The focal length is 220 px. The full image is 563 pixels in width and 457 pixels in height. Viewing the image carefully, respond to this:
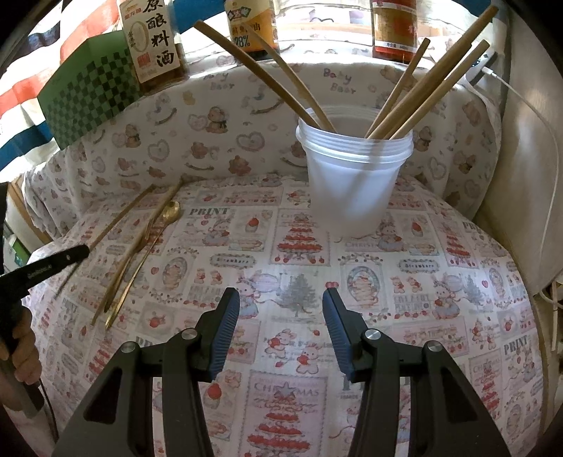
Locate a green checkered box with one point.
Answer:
(89, 95)

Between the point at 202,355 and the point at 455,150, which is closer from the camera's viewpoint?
the point at 202,355

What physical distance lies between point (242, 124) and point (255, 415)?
28.2cm

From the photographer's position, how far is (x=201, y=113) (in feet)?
0.704

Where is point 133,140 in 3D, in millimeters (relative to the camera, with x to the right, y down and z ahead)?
(-209, -137, 231)

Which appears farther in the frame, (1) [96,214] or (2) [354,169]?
(1) [96,214]

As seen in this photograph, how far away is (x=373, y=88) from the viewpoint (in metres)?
0.180

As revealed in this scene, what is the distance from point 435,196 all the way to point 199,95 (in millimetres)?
326

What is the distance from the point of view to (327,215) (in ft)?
0.633

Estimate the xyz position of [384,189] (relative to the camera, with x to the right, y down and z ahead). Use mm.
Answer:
(82, -38, 157)

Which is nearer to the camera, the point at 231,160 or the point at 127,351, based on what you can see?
the point at 127,351

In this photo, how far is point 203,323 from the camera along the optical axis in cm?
8.2

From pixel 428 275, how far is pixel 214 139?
28.2 cm

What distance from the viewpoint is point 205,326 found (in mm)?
81

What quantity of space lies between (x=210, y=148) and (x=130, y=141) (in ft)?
0.422

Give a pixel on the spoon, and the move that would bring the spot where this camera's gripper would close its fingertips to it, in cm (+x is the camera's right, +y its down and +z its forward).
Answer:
(171, 211), offset (-13.7, -6.8, 11.3)

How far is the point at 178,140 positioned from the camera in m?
0.242

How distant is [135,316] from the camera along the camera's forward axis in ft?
0.534

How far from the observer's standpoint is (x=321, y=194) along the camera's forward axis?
178 mm

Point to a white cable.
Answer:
[556,158]

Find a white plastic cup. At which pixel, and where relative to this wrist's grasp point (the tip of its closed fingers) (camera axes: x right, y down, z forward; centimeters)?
[355, 183], offset (5.3, -7.6, 2.0)
